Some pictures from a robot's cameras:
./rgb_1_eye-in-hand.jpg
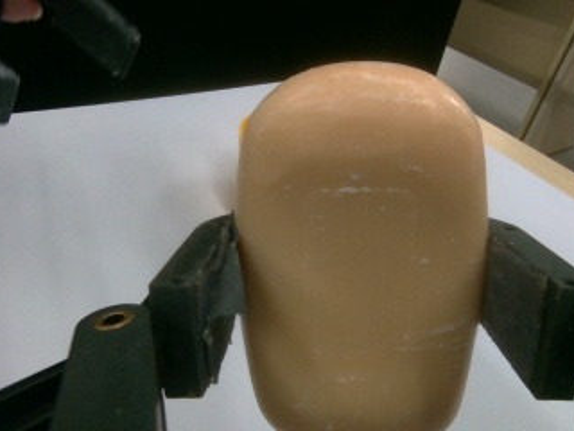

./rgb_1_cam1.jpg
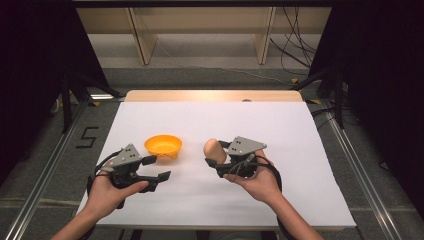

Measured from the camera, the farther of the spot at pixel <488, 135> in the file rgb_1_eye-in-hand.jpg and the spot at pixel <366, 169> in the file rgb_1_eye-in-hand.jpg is the spot at pixel <488, 135> in the file rgb_1_eye-in-hand.jpg.
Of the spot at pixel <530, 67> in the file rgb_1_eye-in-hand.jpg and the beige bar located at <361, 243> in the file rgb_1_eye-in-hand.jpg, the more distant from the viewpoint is the spot at pixel <530, 67> in the file rgb_1_eye-in-hand.jpg.
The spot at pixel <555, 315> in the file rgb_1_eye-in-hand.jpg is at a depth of 6 centimeters.
